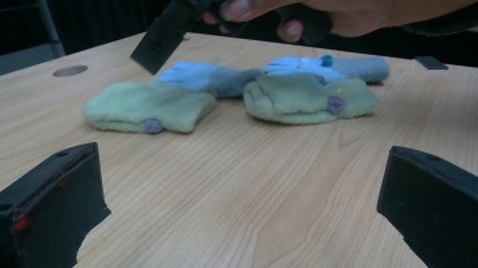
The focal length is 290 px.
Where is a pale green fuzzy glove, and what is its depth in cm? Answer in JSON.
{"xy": [134, 107], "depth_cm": 26.0}
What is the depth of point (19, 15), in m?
1.452
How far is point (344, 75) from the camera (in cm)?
31.6
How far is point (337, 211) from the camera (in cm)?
16.9
